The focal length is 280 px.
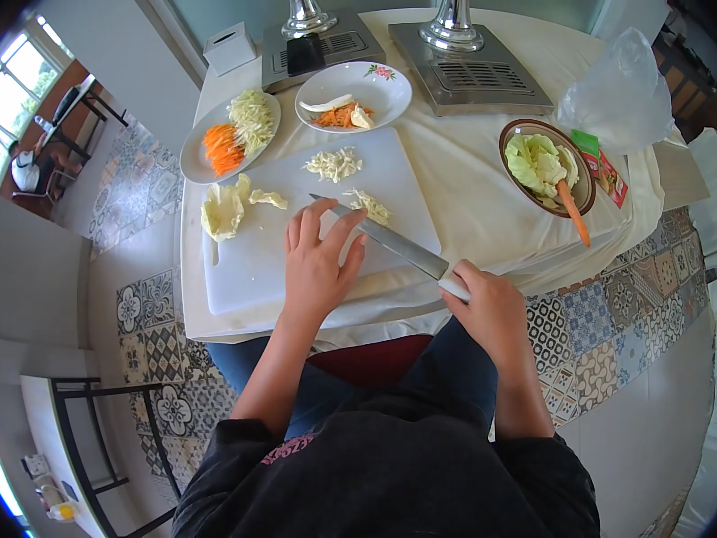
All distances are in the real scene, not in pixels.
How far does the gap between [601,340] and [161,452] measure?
2.338 m

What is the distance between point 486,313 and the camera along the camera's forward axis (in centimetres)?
27.0

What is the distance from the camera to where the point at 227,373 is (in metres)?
0.489

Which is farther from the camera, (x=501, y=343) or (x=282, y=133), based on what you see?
(x=282, y=133)

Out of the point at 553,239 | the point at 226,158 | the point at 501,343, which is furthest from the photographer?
the point at 226,158

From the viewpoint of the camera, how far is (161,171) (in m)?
1.506

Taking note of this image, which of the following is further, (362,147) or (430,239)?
(362,147)

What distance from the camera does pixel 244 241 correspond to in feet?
1.283

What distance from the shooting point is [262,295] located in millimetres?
376

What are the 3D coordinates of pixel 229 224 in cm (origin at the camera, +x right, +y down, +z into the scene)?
(-19.7, -6.8, 38.6)

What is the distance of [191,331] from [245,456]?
0.244 metres

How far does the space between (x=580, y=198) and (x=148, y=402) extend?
1.765 meters

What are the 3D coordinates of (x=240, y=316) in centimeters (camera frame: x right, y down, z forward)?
(-17.5, 6.9, 37.6)

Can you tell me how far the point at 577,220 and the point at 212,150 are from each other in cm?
58.6

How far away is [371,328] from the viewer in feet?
3.469

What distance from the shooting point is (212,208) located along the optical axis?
376 mm

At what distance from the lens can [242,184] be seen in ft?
1.307

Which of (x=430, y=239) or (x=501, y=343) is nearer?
(x=501, y=343)

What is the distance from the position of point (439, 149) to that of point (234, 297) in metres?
0.391

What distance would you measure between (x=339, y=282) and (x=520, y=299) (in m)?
0.208

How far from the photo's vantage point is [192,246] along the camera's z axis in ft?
1.353

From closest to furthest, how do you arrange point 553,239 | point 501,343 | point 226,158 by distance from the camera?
1. point 501,343
2. point 553,239
3. point 226,158

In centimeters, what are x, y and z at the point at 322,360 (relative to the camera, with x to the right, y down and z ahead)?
(-8.6, 21.7, 63.1)
